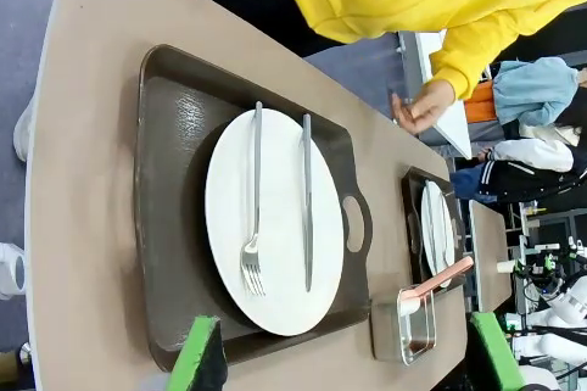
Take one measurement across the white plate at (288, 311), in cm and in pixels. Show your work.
Physical span ~ 25.3 cm
Edges: (252, 111), (296, 334)
Apparent span = sqrt((296 - 252)**2 + (334 - 111)**2) = 227 px
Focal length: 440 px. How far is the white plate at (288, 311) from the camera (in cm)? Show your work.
Depth = focal length * physical span / apparent span = 440 * 25.3 / 227 = 49.0 cm
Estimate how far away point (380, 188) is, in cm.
81.7
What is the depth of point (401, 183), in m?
0.922
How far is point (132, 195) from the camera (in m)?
0.342
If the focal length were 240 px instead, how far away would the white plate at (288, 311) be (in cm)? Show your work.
Depth = focal length * physical span / apparent span = 240 * 25.3 / 227 = 26.7 cm
